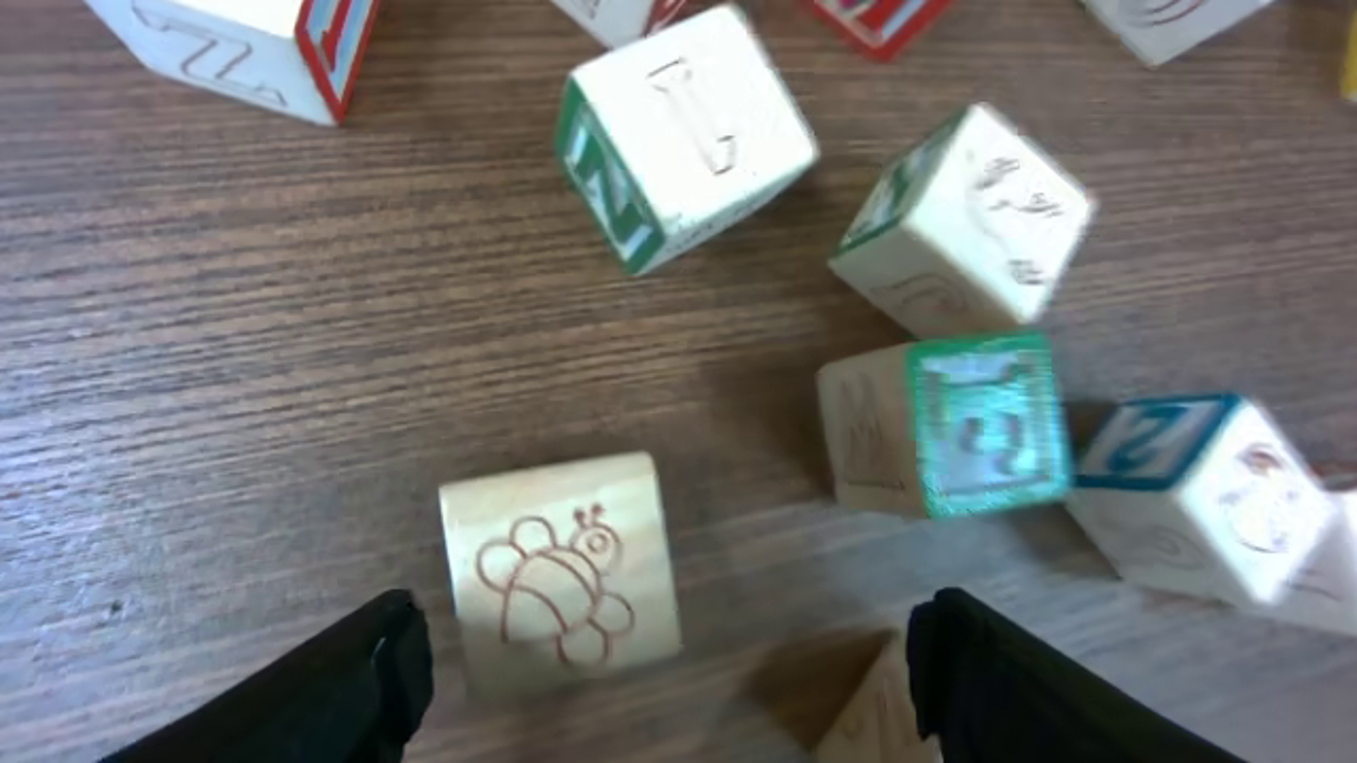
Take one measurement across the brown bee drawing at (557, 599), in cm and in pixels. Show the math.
Physical span: about 2.1 cm
Opposite edges: (543, 518), (568, 662)
Span in pixels = sqrt((568 - 543)^2 + (662 - 518)^2) = 146 px
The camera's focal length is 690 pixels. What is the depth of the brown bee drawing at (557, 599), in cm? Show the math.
Depth = focal length * physical span / span in pixels = 690 * 2.1 / 146 = 9.9 cm
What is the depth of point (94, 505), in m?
0.11
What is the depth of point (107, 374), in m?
0.11
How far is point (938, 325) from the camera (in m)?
0.14
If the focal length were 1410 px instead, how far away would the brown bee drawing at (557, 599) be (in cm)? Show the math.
Depth = focal length * physical span / span in pixels = 1410 * 2.1 / 146 = 20.3 cm
